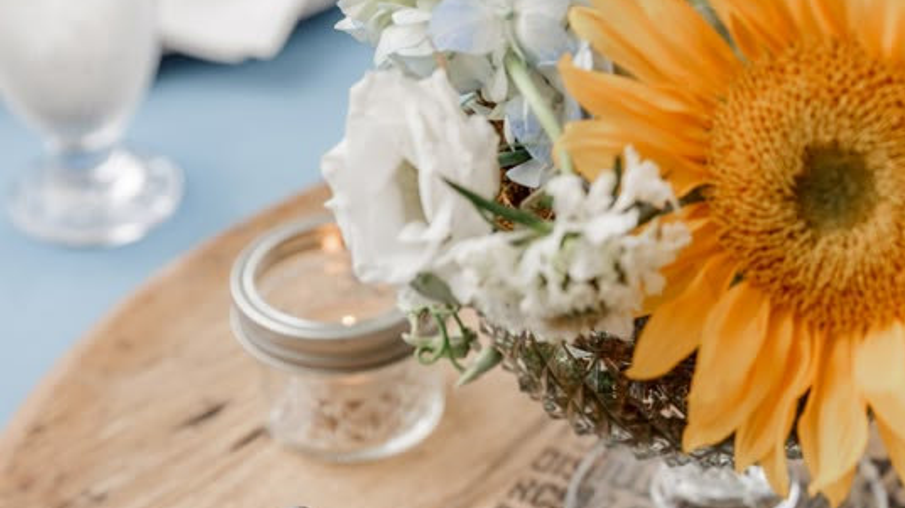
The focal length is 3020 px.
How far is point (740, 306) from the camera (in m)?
0.695
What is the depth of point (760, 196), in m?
0.691
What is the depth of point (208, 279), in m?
1.017
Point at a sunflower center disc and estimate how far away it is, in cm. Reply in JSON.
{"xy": [839, 184], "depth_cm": 68.8}
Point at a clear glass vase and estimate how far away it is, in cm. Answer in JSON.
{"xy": [698, 495], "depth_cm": 91.1}
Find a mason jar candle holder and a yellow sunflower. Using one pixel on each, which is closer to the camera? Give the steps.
Mason jar candle holder: at (330, 350), depth ~ 89.2 cm
Yellow sunflower: at (838, 183), depth ~ 68.8 cm
Compare the depths: 68.8 < 89.2
Closer: yellow sunflower
